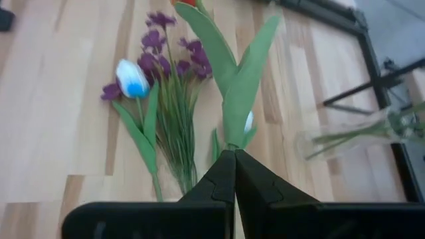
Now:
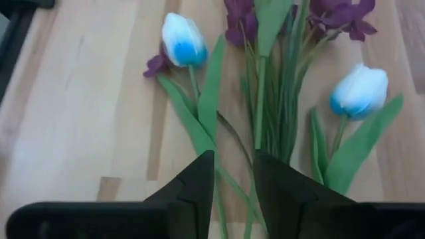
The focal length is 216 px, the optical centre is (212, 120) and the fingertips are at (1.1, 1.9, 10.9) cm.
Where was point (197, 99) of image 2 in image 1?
[142, 121]
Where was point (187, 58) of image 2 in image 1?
[136, 93]
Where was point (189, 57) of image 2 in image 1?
[137, 92]
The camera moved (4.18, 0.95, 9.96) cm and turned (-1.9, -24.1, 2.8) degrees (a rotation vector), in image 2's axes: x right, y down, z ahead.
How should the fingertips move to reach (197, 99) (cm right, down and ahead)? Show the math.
Match in image 1: (142, 121)
Lens distortion: small
Corrected for the turn = (142, 121) rotated by (1.9, 24.1, -2.8) degrees = (235, 115)
Parallax in x = 235 - 197 = 38 px
Pixels from centre = 235 - 212 = 23 px
Depth = (focal length * move right - pixels from centre * move ahead) / parallax = (216 * 4.18 - 23 * 9.96) / 38 = (902.88 - 229.08) / 38 = 673.8 / 38 = 17.7 cm
Right of the camera = (x - centre x) * depth / focal length = (197 - 212) * 17.7 / 216 = -1.2 cm
Down from the camera = (y - centre y) * depth / focal length = (99 - 120) * 17.7 / 216 = -1.7 cm
Offset = (right, down, depth) - fingertips = (-1.2, -1.7, 17.7) - (1.1, 1.9, 10.9) = (-2.3, -3.6, 6.8) cm
Would closing now pinch that exact spot? no
